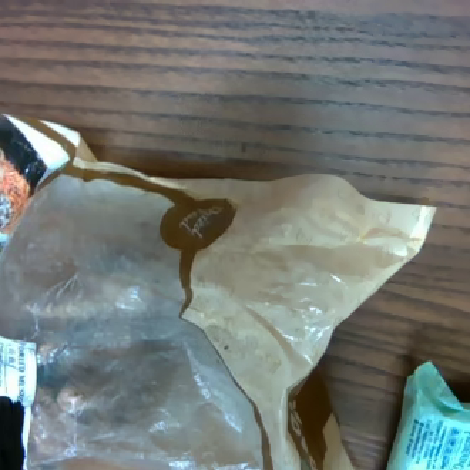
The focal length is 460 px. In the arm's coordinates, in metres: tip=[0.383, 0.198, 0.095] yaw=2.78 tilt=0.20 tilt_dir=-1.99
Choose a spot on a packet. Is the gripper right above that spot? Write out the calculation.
Packet: at (158, 292)
Spot straight below the gripper: (264, 343)
Offset right in the image ≈ -0.032 m
Offset up in the image ≈ 0.013 m
Image right, in the arm's axes = (cos(yaw), sin(yaw)) = (cos(2.78), sin(2.78)) = (-0.935, 0.354)
Image up, in the arm's axes = (-sin(yaw), cos(yaw)) = (-0.354, -0.935)
Move = offset right * image right + offset up * image up = -0.032 * (-0.935, 0.354) + 0.013 * (-0.354, -0.935) = (0.025, -0.023) m
Target = tip + move = (0.383, 0.198) + (0.025, -0.023) = (0.408, 0.175) m
Length of the move = sqrt(0.025^2 + (-0.023)^2) = 0.034 m
Lined up (within 0.02 m)? 0.034 >= 0.02, so no
